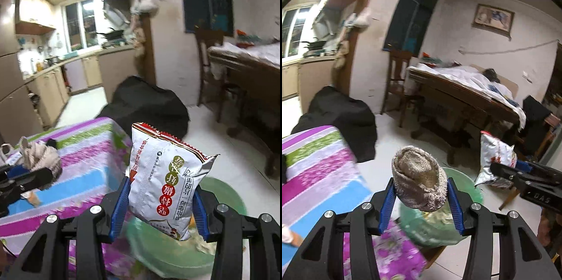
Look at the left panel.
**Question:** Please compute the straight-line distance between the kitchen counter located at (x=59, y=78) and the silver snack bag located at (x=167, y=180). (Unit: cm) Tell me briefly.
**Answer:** Straight line: 284.1 centimeters.

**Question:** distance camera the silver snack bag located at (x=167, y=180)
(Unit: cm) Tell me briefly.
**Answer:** Approximately 9.4 centimeters.

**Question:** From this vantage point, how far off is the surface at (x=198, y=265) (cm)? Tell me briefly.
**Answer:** About 18.7 centimeters.

